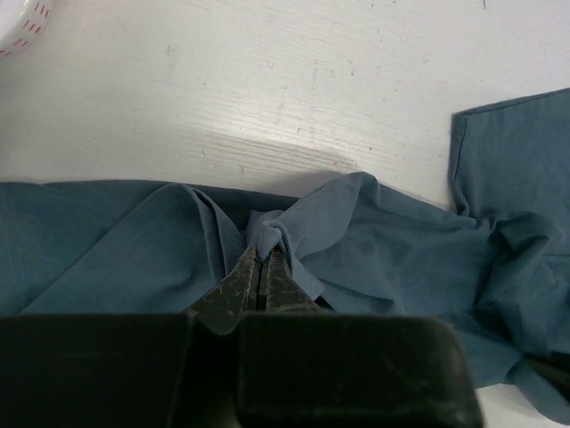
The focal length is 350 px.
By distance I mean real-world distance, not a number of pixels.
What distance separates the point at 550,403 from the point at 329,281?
27.9 centimetres

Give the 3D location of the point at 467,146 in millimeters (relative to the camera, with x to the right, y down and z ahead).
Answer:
(173, -65, 318)

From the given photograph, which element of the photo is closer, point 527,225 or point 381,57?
point 381,57

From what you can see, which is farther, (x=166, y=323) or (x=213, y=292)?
(x=213, y=292)

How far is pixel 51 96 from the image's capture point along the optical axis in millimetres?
229

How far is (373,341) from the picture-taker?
3.3 centimetres

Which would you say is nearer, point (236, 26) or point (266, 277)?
point (266, 277)

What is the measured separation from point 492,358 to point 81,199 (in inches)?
15.84

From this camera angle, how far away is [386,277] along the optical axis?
1.020 feet

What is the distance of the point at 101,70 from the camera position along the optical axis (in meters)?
0.234

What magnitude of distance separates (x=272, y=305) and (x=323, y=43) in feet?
0.807

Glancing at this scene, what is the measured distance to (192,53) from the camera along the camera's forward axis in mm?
248

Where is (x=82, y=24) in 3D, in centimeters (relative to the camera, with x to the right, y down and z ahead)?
(-12.8, -12.6, 22.7)

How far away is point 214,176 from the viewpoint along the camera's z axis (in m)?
0.267

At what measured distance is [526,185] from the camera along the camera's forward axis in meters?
0.349

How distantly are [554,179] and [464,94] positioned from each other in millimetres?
146

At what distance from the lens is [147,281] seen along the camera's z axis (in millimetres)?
260
